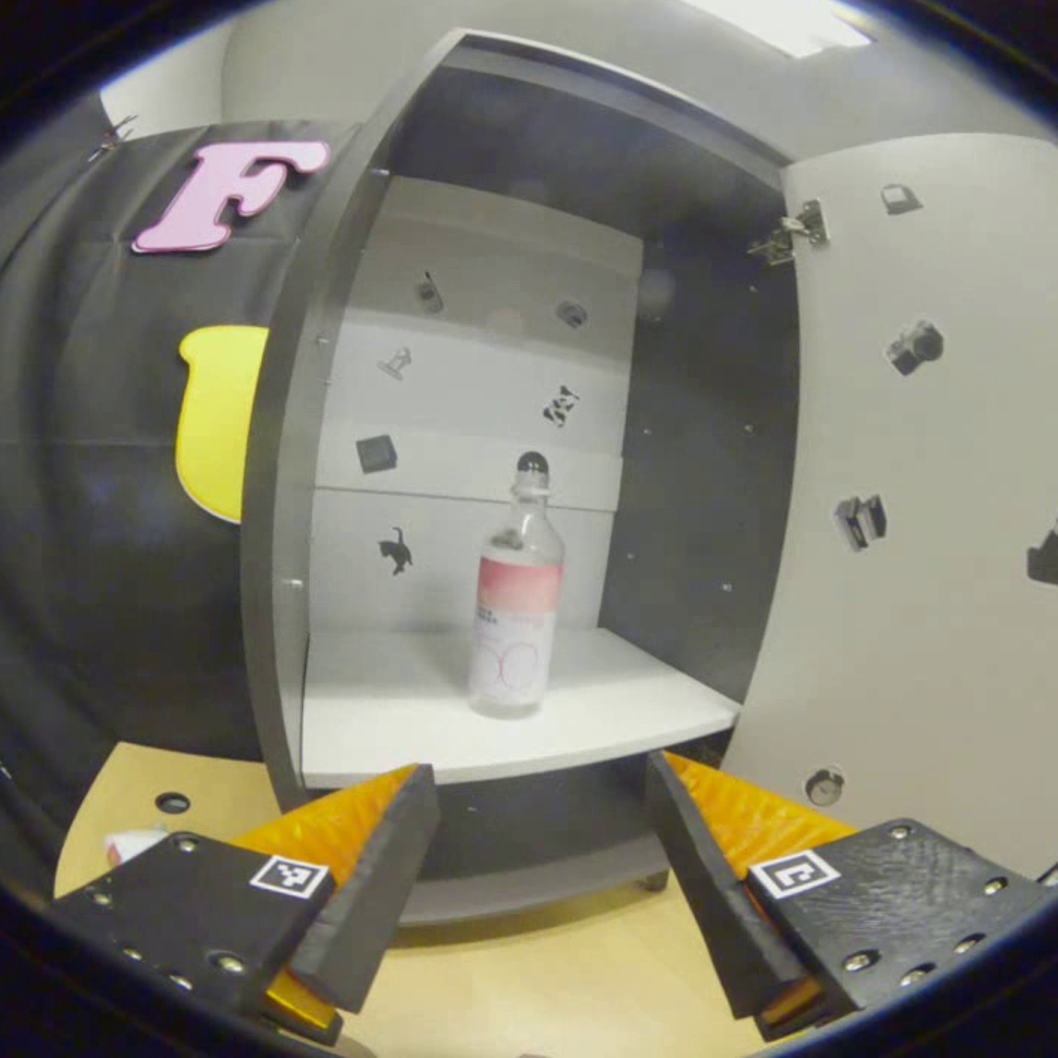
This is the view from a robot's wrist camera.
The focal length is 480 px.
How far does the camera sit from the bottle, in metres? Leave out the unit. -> 0.140
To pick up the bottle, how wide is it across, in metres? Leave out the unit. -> 0.025
